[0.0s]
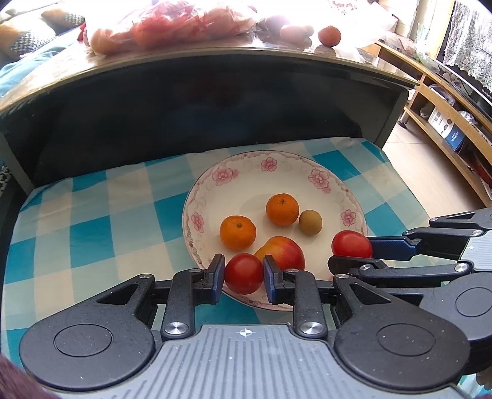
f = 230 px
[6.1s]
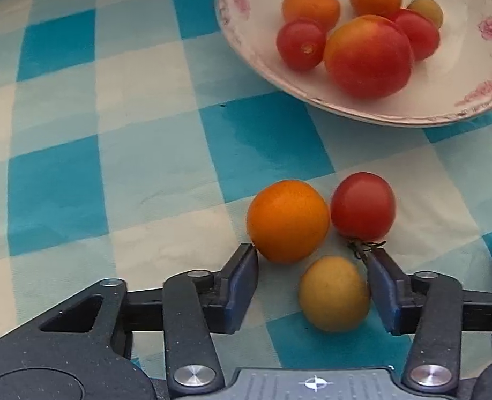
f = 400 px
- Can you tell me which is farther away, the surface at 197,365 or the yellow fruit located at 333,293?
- The yellow fruit located at 333,293.
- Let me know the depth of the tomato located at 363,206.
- That's 15.9 centimeters.
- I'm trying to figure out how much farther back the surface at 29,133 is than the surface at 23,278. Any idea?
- 3.4 centimeters, approximately.
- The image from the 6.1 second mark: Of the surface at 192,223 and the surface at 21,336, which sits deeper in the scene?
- The surface at 192,223, it's more distant.
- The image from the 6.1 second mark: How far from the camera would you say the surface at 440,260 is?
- 16.7 centimeters from the camera.
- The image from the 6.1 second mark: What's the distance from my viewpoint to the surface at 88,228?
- 17.8 centimeters, roughly.
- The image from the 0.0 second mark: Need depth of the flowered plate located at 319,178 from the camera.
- 25.8 centimeters.
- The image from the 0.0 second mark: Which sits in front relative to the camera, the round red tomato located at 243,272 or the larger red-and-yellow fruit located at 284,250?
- The round red tomato is closer to the camera.
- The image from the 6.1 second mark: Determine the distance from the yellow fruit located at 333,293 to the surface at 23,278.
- Somewhere around 14.0 centimeters.
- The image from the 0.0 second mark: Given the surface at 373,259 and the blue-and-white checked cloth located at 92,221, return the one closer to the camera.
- The closer one is the surface at 373,259.
